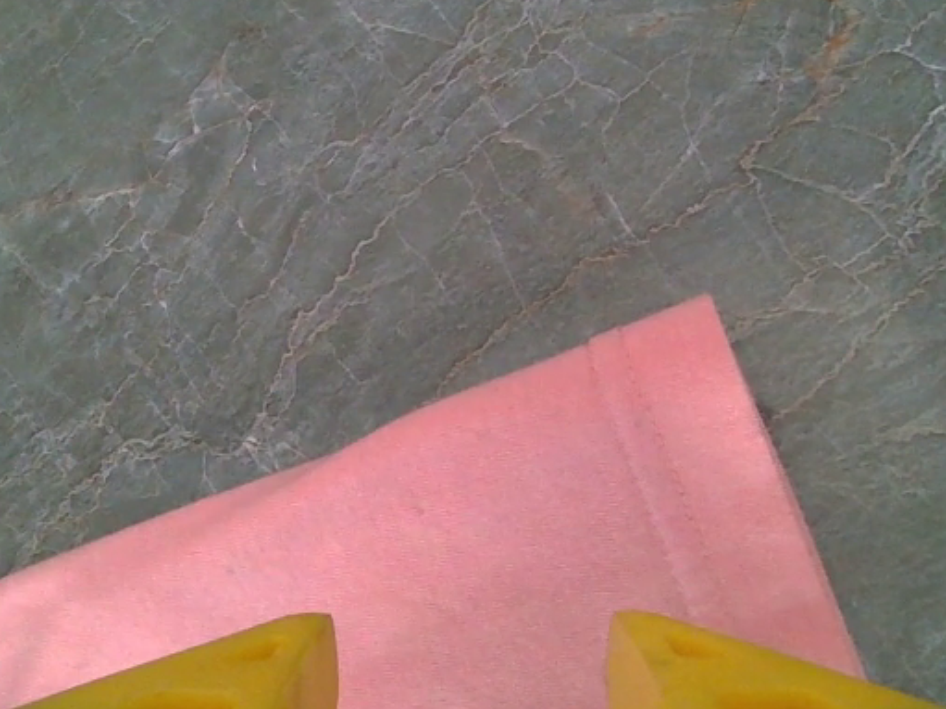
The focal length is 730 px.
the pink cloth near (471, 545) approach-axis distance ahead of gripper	4.7 cm
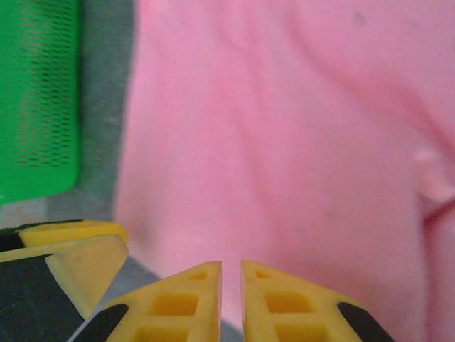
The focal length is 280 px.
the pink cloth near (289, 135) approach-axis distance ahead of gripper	7.7 cm
